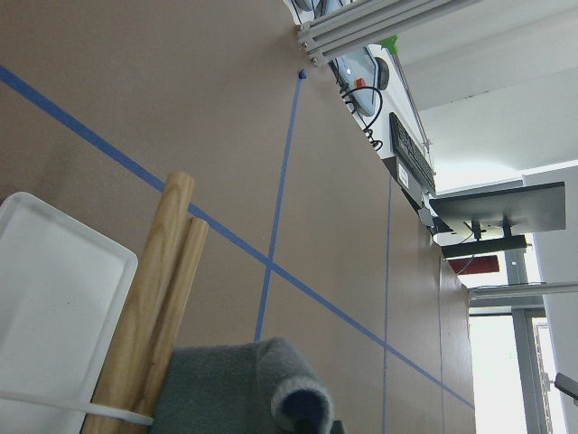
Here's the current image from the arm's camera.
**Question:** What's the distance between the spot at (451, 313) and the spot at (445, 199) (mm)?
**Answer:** 375 millimeters

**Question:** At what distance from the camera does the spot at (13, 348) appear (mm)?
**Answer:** 265 millimeters

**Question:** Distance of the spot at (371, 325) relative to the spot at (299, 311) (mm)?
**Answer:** 252 millimeters

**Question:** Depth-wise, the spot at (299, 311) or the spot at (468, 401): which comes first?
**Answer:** the spot at (299, 311)

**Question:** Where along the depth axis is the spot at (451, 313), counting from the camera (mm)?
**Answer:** 1294 millimeters

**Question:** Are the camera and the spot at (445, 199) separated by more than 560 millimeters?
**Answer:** yes

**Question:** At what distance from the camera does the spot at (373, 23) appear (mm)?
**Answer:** 627 millimeters

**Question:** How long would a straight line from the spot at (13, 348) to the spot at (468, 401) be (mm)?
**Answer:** 1363 millimeters

